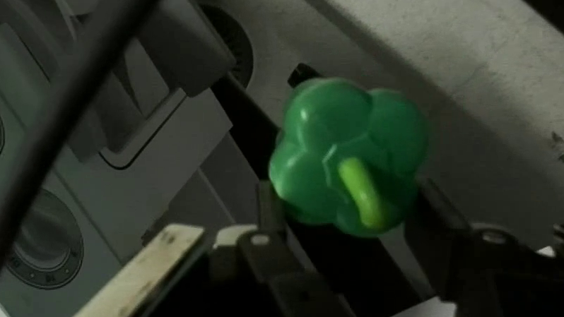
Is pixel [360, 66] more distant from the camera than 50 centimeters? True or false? True
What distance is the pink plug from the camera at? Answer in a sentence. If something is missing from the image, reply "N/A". N/A
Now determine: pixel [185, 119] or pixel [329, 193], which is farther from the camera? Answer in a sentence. Of pixel [185, 119] and pixel [329, 193], the camera is farther from pixel [185, 119].
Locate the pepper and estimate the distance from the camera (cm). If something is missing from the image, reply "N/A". [333, 140], 14.8 centimeters
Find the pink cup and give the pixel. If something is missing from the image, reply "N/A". N/A
